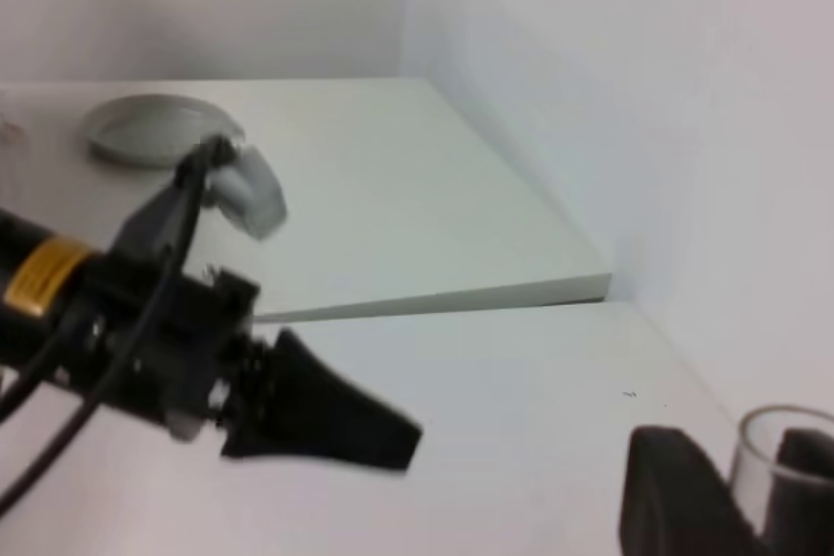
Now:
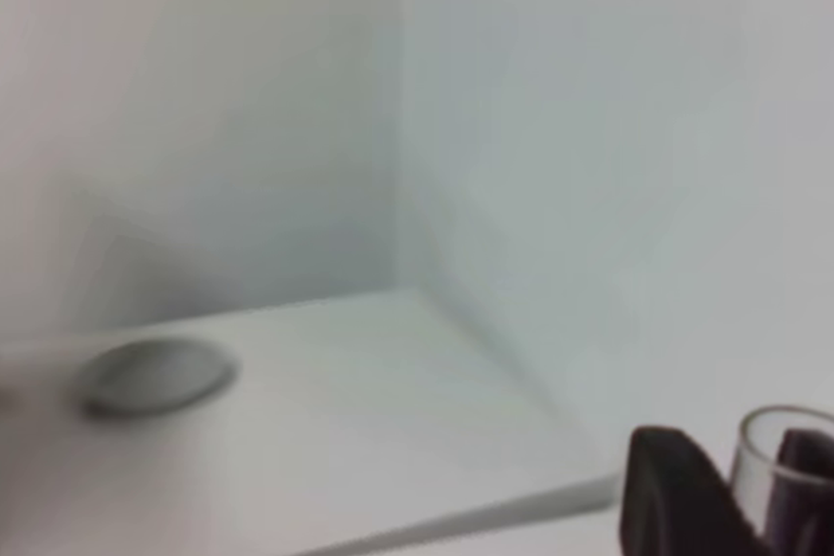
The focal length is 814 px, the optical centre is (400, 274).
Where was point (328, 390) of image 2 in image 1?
[331, 164]
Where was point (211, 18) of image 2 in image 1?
out of view
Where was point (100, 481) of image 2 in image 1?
[105, 224]
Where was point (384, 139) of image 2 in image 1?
out of view
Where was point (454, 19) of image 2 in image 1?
out of view
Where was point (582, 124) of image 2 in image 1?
out of view
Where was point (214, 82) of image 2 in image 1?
out of view
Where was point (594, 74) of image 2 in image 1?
out of view
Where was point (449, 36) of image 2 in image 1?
out of view
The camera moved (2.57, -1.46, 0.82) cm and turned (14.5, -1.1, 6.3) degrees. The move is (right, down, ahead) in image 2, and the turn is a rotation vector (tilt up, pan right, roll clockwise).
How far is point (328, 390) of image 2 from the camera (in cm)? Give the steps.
Same point in image 1: (331, 164)
Lens distortion: small
With the camera's turn undone = (331, 164) rotated by (-14.5, 1.1, -6.3) degrees = (347, 378)
Disparity in x = 347 - 328 = 19 px
Pixels from centre = 347 - 400 = -53 px
Depth = (focal length × move right - pixels from centre × move ahead) / disparity = (814 × 2.57 - (-53) × 0.82) / 19 = (2091.98 - (-43.46)) / 19 = 2135.44 / 19 = 112.4 cm
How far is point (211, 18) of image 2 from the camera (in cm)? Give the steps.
Same point in image 1: out of view, so can't triangulate
Estimated depth ≈ 115.7 cm
